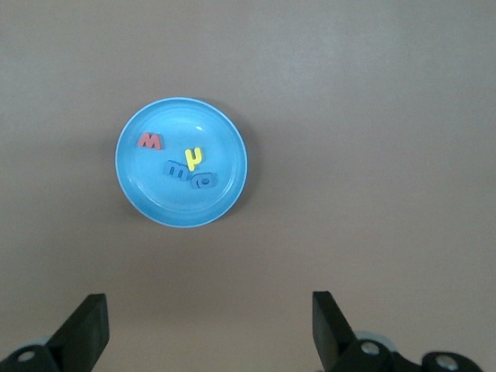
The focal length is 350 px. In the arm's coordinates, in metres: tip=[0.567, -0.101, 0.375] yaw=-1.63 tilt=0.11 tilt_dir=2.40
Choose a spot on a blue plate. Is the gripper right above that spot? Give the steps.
Blue plate: at (223, 133)
Where the gripper would land: (240, 161)
Offset right in the image: about -0.027 m
Offset up in the image: about 0.042 m
Image right, in the arm's axes = (cos(yaw), sin(yaw)) = (cos(-1.63), sin(-1.63)) = (-0.059, -0.998)
Image up, in the arm's axes = (-sin(yaw), cos(yaw)) = (0.998, -0.059)
Move = offset right * image right + offset up * image up = -0.027 * (-0.059, -0.998) + 0.042 * (0.998, -0.059) = (0.044, 0.024) m
Goal = tip + move = (0.567, -0.101) + (0.044, 0.024) = (0.611, -0.077) m
Length of the move = sqrt(0.044^2 + 0.024^2) = 0.050 m
Lined up (within 0.02 m)? 0.050 >= 0.02, so no
